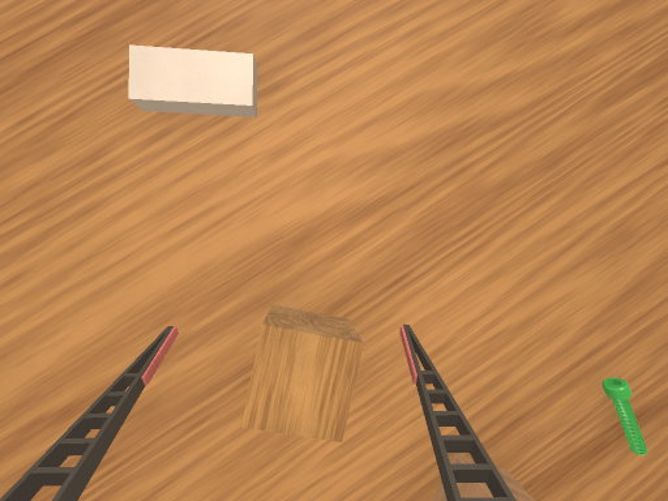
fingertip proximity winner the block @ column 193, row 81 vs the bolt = the block
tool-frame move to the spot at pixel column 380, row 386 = 4.8 cm right / 5.3 cm down / 1.0 cm forward
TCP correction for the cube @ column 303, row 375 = 0.8 cm right / 0.8 cm down
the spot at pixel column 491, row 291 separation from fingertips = 12.2 cm
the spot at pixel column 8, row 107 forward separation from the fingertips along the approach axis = 6.4 cm
